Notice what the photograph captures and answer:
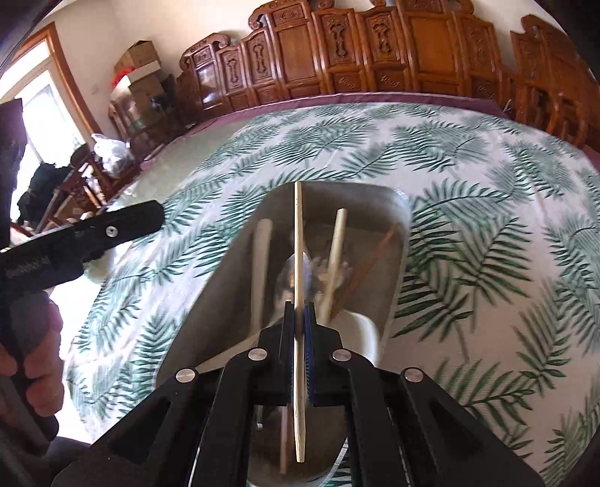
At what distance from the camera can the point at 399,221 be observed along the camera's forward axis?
0.170 metres

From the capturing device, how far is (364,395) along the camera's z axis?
0.193ft

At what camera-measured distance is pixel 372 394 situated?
0.059m

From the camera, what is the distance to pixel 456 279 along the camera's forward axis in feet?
0.510

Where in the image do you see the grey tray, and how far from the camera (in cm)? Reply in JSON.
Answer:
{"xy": [398, 209], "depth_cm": 16.2}

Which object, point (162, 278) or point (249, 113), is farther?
point (249, 113)

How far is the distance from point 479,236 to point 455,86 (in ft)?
3.447

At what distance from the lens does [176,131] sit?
1374 millimetres

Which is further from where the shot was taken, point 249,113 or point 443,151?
point 249,113

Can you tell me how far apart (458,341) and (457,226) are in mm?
113

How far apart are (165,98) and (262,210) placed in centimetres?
175.1

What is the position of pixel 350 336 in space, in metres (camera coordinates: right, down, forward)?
(0.032, 0.053, 0.136)

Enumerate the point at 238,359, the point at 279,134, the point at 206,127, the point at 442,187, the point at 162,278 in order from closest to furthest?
the point at 238,359 < the point at 442,187 < the point at 162,278 < the point at 279,134 < the point at 206,127

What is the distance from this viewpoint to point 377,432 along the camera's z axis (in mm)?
44

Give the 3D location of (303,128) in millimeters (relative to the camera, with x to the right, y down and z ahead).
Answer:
(9, -252, 421)

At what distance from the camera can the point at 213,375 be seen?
2.91 inches

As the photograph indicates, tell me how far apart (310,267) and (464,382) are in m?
0.138

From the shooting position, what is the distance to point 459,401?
0.100 meters
